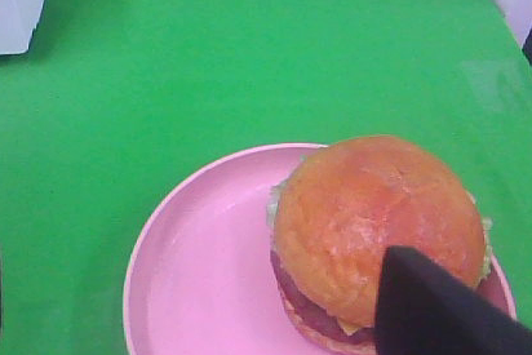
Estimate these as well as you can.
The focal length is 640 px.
the burger offset from gripper (L/R): 0.086 metres to the right.
the burger camera distance: 0.294 metres.
